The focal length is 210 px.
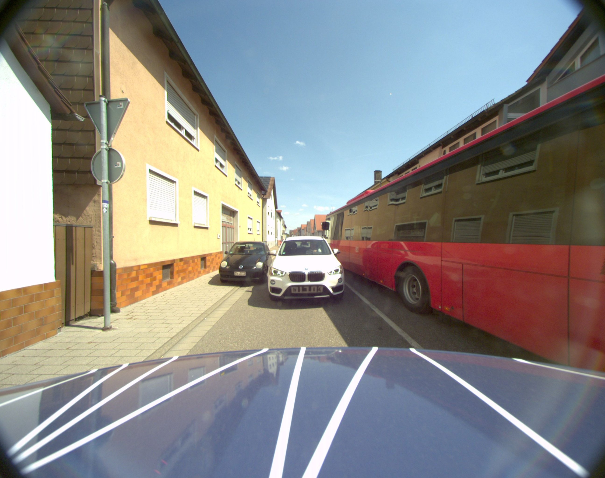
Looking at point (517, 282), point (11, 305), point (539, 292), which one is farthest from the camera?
point (11, 305)

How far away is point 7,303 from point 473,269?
240 inches

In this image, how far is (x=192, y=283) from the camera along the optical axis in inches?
299

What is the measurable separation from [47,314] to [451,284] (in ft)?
19.8

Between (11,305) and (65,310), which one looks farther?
(65,310)

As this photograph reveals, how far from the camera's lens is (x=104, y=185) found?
341cm

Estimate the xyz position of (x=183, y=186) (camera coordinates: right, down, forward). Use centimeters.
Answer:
(-407, -184, 717)

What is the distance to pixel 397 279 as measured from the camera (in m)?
4.68

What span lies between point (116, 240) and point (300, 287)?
3.99 metres

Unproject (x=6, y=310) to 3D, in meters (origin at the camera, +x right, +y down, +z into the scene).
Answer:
(-3.80, 0.89, 2.72)

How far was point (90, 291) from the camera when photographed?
3.95 meters

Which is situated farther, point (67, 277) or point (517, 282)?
point (67, 277)

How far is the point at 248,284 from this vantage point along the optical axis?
6695 millimetres

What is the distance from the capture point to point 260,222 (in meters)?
22.9

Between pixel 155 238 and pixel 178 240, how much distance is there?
1064 mm

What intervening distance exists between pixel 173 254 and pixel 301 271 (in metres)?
4.36

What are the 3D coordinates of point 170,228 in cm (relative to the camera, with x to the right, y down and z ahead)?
(-396, -39, 631)

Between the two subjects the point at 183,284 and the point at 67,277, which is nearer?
the point at 67,277

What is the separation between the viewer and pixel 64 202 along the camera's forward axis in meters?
3.94

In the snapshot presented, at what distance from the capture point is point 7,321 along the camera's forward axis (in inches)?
107

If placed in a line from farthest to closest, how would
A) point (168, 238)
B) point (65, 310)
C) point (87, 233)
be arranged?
1. point (168, 238)
2. point (87, 233)
3. point (65, 310)

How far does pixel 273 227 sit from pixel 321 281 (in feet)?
103

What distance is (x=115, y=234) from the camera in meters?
4.40
